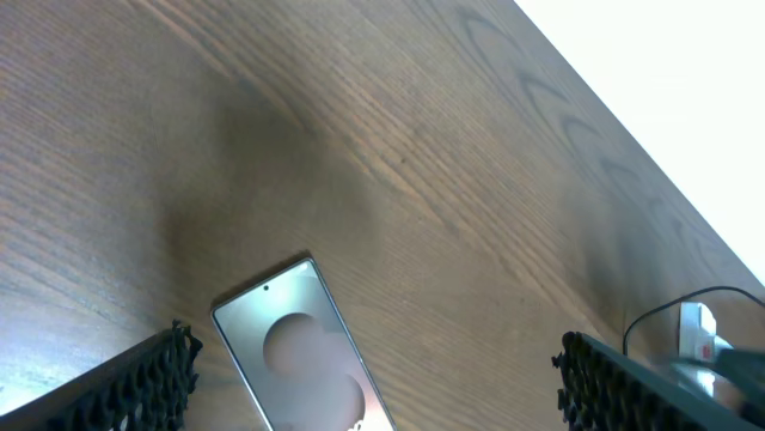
Input: Quick one: lateral offset from the jaws to the phone at pixel (280, 325)? Tell me briefly.
Output: About 7.5 cm left.
Input: How far should I advance the hand so its fingertips are level with the phone at pixel (280, 325)? Tell me briefly.
Output: Looks like 14.4 cm.
